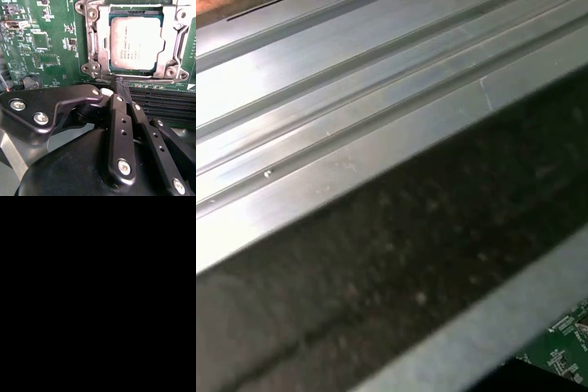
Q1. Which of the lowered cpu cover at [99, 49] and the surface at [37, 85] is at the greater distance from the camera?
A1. The surface at [37, 85] lies farther out.

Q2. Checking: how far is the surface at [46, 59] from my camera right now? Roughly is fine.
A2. Looks like 7 inches.

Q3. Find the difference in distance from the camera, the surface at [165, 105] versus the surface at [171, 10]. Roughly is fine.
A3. 2 inches, approximately.

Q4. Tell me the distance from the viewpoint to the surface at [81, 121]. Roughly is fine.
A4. 4 inches.

